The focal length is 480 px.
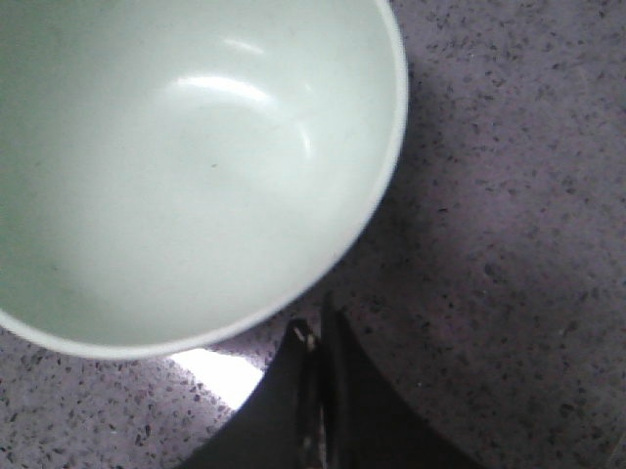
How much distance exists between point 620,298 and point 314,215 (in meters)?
0.100

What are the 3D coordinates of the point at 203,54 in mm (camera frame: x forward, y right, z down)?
(172, -38, -60)

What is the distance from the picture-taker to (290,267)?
15.2cm

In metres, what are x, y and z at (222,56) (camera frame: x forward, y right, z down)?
(0.173, -0.031, -0.060)

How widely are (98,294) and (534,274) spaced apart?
0.443 feet

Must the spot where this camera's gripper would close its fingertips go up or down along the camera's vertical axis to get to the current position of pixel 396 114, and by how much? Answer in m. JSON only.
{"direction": "up", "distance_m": 0.057}

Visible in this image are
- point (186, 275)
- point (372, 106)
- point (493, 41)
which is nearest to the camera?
point (372, 106)

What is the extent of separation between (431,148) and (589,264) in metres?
0.063

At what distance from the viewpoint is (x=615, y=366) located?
14.7cm

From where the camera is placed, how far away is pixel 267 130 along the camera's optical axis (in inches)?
6.87

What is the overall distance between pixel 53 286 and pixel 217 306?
1.76 inches

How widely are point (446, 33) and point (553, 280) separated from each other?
9.9cm

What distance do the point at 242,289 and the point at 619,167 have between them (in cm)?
13.2

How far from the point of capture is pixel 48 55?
0.152 metres

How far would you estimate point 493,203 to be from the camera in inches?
6.49

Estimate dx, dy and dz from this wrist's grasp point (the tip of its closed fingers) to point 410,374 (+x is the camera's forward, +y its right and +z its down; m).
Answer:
(0.036, 0.029, 0.016)

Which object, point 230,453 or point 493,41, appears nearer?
point 230,453

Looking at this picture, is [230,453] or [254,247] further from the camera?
[254,247]

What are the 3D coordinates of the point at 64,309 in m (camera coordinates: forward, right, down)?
(0.125, -0.063, 0.022)

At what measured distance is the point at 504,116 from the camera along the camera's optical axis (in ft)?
0.567

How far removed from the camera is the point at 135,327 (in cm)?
12.2

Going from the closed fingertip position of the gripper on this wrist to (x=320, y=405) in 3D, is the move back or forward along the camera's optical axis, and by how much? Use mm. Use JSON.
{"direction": "back", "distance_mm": 18}

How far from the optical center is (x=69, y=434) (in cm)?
16.0

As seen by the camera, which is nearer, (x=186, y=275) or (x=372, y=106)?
(x=372, y=106)

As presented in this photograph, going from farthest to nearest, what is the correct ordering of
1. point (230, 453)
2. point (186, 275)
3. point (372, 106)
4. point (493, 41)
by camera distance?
1. point (493, 41)
2. point (186, 275)
3. point (372, 106)
4. point (230, 453)

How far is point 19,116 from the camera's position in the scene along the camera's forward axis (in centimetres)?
15.1

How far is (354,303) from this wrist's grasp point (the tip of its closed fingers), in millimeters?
46
